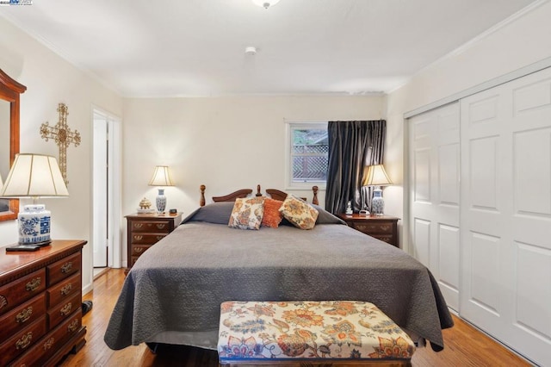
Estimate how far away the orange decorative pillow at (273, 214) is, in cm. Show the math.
Edges: (272, 198), (272, 228)
Physical size ≈ 31.5 cm
Apparent size = 228 - 198 = 30 px
Focal length ≈ 280 px
Depth = focal length × physical size / apparent size = 280 × 31.5 / 30 = 294.0 cm
